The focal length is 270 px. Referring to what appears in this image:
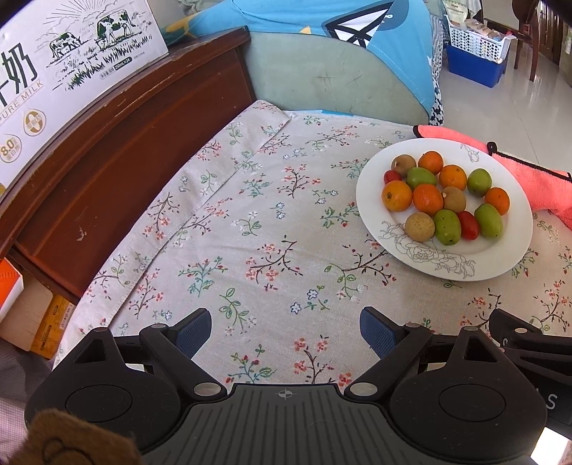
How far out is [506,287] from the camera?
0.189 meters

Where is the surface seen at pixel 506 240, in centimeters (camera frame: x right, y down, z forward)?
(22.0, -0.7, 20.2)

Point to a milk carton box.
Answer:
(64, 64)

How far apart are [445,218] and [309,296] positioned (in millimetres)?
146

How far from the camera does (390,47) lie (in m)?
0.284

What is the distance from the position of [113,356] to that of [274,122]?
0.426 meters

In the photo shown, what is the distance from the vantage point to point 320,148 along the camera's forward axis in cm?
36.4

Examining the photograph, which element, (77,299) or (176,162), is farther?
(176,162)

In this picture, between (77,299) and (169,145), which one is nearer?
(77,299)

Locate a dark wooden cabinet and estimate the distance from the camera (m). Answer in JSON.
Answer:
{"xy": [118, 143], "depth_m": 0.253}

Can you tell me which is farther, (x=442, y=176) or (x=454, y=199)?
(x=442, y=176)

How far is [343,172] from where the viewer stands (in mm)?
323

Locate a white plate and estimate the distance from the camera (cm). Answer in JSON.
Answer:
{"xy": [372, 179], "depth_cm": 28.8}

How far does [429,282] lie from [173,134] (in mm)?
357

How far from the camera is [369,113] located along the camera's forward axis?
15.65 inches

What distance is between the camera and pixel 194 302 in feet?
0.822

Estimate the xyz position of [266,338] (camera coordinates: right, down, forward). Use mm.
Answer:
(-18, 78, 219)

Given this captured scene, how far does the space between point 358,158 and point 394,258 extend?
0.167 meters

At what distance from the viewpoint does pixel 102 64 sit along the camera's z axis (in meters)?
0.222

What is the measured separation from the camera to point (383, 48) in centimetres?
29.0
